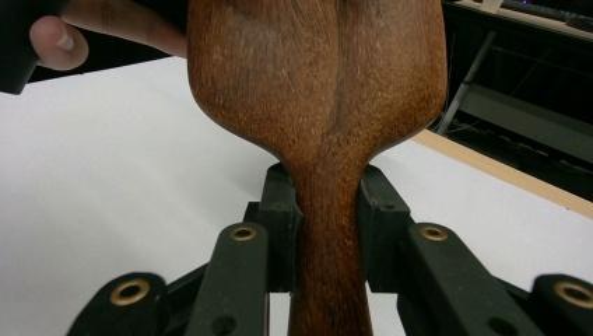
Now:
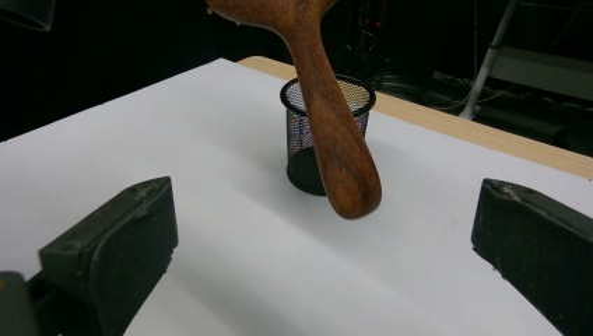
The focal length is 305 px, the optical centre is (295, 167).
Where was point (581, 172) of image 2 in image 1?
[556, 202]
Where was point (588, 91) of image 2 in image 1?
[540, 135]
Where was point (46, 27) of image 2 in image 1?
moved
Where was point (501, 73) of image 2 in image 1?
[469, 108]
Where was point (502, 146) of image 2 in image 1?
[487, 170]
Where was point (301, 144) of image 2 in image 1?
hidden
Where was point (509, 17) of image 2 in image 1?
[482, 58]
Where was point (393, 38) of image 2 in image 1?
hidden
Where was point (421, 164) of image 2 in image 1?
[418, 178]
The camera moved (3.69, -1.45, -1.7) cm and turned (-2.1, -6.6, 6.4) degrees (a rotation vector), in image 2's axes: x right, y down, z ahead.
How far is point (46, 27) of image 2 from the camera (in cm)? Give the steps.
Match in image 1: it moved, so can't triangulate
Depth ≈ 13.9 cm
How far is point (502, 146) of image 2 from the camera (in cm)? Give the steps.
Match in image 1: (487, 170)
Lens distortion: small
Without the rotation = (487, 170) rotated by (2.1, 6.6, -6.4) degrees = (539, 133)
Disparity in x = 539 − 502 = 37 px
Pixels from centre = 539 − 295 = 244 px
Depth = (focal length × move right − pixels from centre × move ahead) / disparity = (305 × 3.69 − 244 × (-1.7)) / 37 = (1125.45 − (-414.8)) / 37 = 1540.25 / 37 = 41.6 cm
